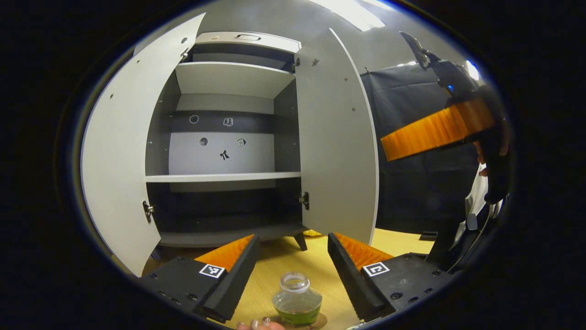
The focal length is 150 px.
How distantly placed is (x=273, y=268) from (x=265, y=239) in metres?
0.136

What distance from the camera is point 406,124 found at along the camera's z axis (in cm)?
77.0

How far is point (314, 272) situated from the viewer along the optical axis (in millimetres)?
349

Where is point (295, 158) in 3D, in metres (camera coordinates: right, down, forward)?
(0.011, -0.033, 0.511)

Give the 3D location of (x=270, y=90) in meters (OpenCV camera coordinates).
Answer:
(-0.108, -0.414, 0.616)

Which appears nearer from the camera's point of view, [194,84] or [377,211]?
[194,84]

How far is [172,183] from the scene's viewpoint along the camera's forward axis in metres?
0.458

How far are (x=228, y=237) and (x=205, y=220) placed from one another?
0.187 m

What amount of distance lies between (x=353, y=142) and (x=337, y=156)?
5.9cm

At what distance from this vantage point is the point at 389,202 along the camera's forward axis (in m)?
0.853

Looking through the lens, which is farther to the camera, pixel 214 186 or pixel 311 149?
pixel 214 186

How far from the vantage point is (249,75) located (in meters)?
0.471

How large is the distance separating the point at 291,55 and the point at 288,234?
2.760 ft

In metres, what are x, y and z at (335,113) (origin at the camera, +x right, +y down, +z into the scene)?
(0.102, -0.145, 0.321)

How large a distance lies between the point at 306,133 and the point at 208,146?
427 millimetres

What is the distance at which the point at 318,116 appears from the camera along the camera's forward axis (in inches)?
14.79

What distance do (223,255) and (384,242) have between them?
589 millimetres

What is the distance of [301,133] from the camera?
1.462 ft

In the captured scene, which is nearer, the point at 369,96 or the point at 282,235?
the point at 282,235

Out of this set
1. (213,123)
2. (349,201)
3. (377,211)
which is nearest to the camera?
(349,201)

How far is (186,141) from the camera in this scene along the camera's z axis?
0.506m

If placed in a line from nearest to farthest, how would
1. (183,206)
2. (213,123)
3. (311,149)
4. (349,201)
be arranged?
(349,201) → (311,149) → (183,206) → (213,123)

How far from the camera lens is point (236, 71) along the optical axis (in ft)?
1.401
